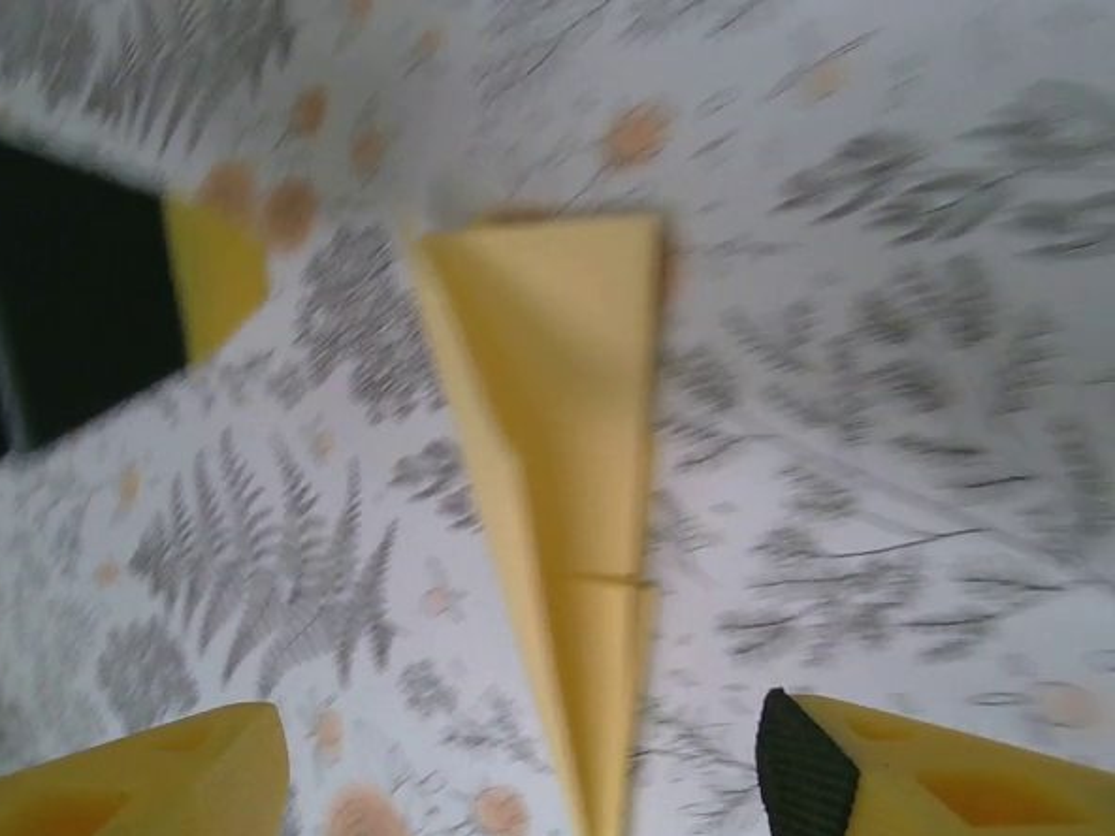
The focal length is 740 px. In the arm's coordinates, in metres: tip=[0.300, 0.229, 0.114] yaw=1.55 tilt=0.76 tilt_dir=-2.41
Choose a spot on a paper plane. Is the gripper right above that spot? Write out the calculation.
Paper plane: at (560, 452)
Going straight down, the gripper lands at: (755, 625)
Gap right in the picture ≈ -0.050 m
Gap up in the picture ≈ 0.045 m
Picture right, in the arm's axes = (cos(yaw), sin(yaw)) = (cos(1.55), sin(1.55)) = (0.021, 1.000)
Picture up, in the arm's axes = (-sin(yaw), cos(yaw)) = (-1.000, 0.021)
Move = gap right × picture right + gap up × picture up = -0.050 × (0.021, 1.000) + 0.045 × (-1.000, 0.021) = (-0.046, -0.049) m
Target = tip + move = (0.300, 0.229) + (-0.046, -0.049) = (0.254, 0.180) m
Distance to move = √((-0.046)² + (-0.049)²) = 0.067 m
Lined up (within 0.02 m)? 0.067 ≥ 0.02, so no
